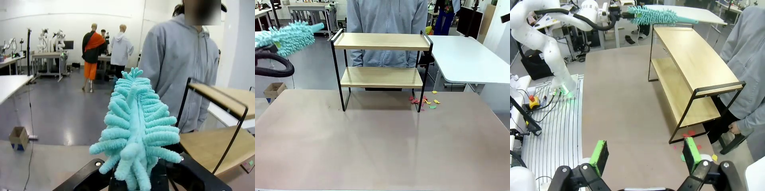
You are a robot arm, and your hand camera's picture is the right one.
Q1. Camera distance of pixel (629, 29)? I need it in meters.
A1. Close to 3.034 meters.

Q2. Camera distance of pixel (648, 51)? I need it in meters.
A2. Close to 1.045 meters.

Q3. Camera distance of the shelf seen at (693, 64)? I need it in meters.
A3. Close to 0.430 meters.

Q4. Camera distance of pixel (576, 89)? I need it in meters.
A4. Close to 1.001 meters.

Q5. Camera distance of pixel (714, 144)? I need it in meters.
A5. Close to 1.406 meters.

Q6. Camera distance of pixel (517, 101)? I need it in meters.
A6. Close to 0.800 meters.

